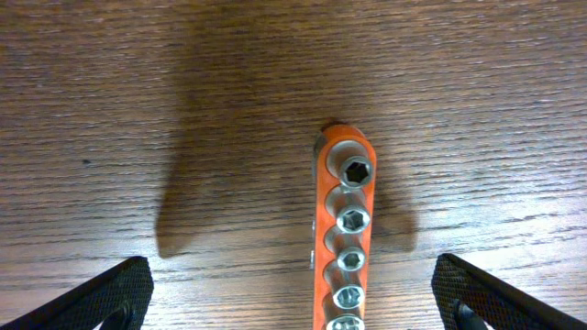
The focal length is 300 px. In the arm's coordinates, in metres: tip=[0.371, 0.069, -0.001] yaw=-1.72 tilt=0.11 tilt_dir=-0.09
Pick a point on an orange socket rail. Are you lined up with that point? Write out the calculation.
Orange socket rail: pixel (321, 219)
Where the gripper would land: (291, 253)
Error right in the image: about 0.008 m
Error up in the image: about 0.020 m
Image right, in the arm's axes = (cos(yaw), sin(yaw)) = (cos(-1.72), sin(-1.72)) = (-0.149, -0.989)
Image up, in the arm's axes = (-sin(yaw), cos(yaw)) = (0.989, -0.149)
Move = error right * image right + error up * image up = 0.008 * (-0.149, -0.989) + 0.020 * (0.989, -0.149) = (0.019, -0.011) m
New position = tip + move = (0.371, 0.069) + (0.019, -0.011) = (0.390, 0.058) m
Length of the move = sqrt(0.019^2 + (-0.011)^2) = 0.022 m
Lined up (within 0.02 m)? 0.022 >= 0.02, so no
